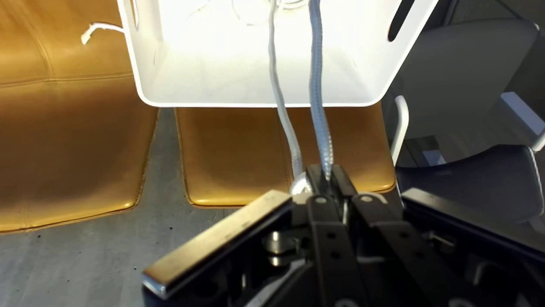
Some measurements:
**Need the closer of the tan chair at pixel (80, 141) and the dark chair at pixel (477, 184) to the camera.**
The tan chair.

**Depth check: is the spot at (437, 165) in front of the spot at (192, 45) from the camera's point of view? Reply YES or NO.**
NO.

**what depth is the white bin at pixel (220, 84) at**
51.0 centimeters.

